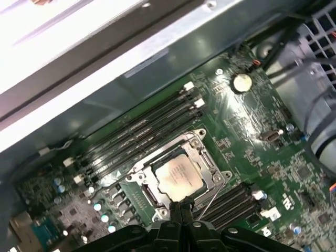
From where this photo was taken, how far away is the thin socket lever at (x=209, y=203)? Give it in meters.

It's 0.232 meters away.

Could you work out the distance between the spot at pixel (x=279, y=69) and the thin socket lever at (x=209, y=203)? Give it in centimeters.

The distance is about 17.8 centimeters.

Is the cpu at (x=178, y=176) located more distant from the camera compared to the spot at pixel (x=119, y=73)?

yes

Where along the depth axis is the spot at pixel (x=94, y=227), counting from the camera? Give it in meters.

Close to 0.234 meters.

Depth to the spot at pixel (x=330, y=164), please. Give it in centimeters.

Looks like 24.6 centimeters.

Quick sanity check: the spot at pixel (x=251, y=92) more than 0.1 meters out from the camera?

yes

